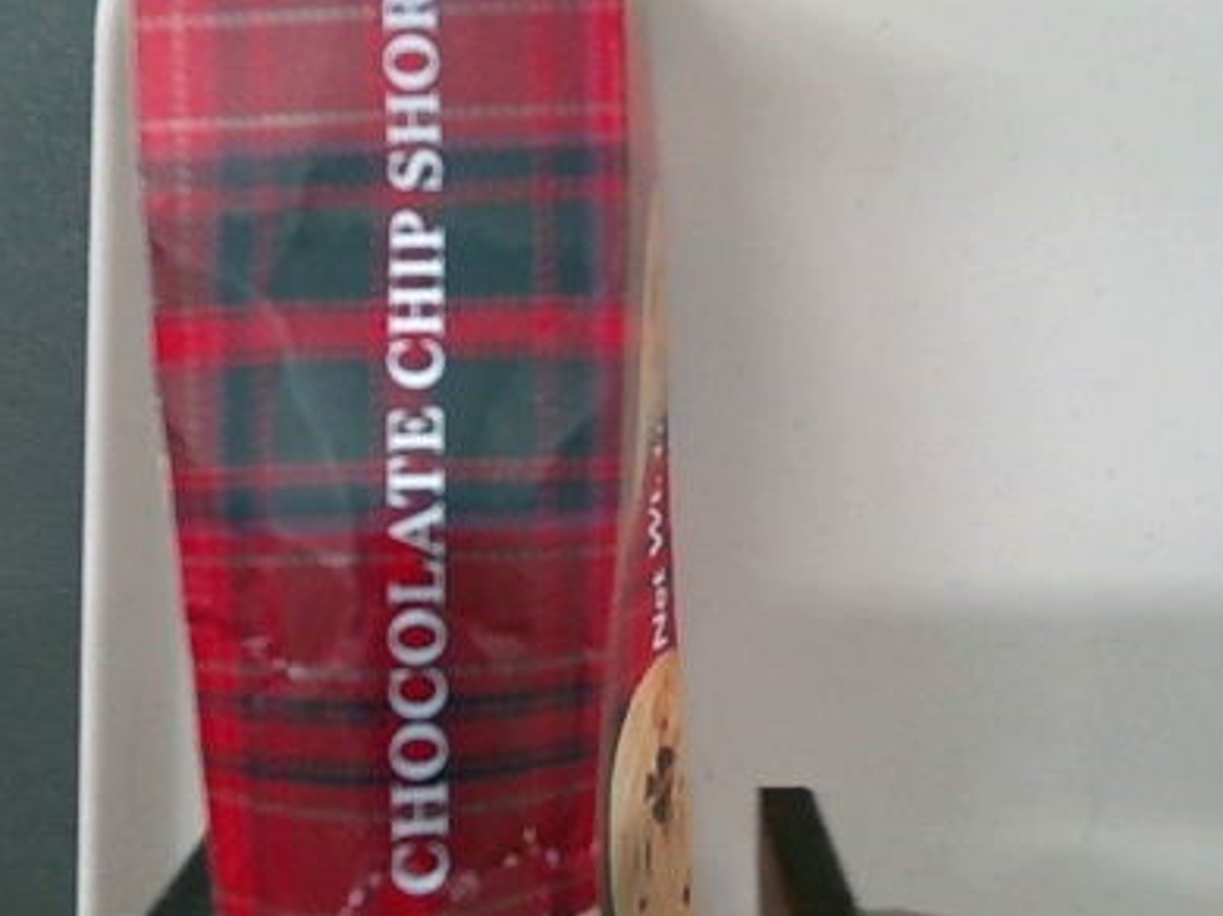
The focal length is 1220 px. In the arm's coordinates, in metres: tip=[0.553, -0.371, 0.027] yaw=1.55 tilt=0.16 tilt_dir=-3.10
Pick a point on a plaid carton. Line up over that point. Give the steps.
Plaid carton: pixel (390, 453)
Where the gripper would land: (521, 785)
Offset right in the image ~ 0.001 m
Offset up in the image ~ 0.052 m
Image right, in the arm's axes = (cos(yaw), sin(yaw)) = (cos(1.55), sin(1.55)) = (0.021, 1.000)
Image up, in the arm's axes = (-sin(yaw), cos(yaw)) = (-1.000, 0.021)
Move = offset right * image right + offset up * image up = 0.001 * (0.021, 1.000) + 0.052 * (-1.000, 0.021) = (-0.052, 0.002) m
Target = tip + move = (0.553, -0.371) + (-0.052, 0.002) = (0.501, -0.369) m
Distance to move = sqrt((-0.052)**2 + 0.002**2) = 0.052 m
Lined up before moving (within 0.02 m)? 0.052 >= 0.02, so no
